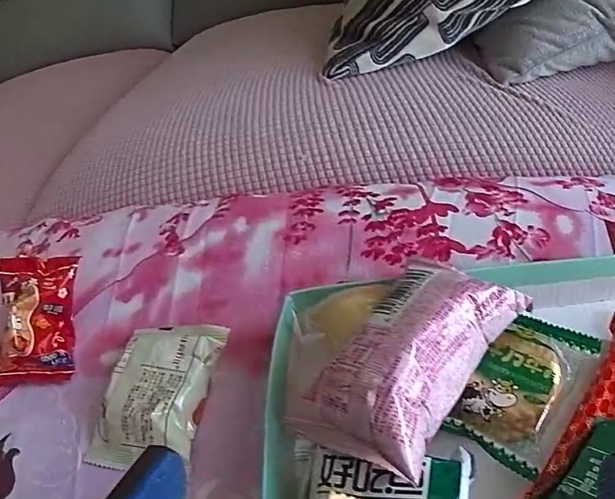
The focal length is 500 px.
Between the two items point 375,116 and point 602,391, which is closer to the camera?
point 602,391

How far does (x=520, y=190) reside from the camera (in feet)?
1.036

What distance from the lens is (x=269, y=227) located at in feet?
1.077

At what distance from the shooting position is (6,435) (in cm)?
24.3

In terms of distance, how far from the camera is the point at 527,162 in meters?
0.351

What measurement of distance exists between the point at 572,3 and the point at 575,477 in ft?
1.399

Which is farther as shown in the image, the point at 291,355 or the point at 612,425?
the point at 291,355

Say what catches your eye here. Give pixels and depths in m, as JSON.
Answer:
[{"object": "green-edged biscuit packet", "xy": [512, 385], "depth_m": 0.190}, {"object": "pink foil packet", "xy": [410, 372], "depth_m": 0.168}]

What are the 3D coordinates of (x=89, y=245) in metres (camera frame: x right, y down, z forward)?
(-0.168, -0.007, 0.358)

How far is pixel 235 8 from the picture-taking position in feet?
2.704

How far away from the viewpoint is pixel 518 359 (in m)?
0.198

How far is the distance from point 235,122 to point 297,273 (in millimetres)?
215

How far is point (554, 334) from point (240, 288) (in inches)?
6.97

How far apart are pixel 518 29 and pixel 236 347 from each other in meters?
0.380

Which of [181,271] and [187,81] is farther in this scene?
[187,81]

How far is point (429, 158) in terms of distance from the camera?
371mm

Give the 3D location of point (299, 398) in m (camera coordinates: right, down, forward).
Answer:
(-0.004, 0.059, 0.192)

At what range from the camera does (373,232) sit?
307mm
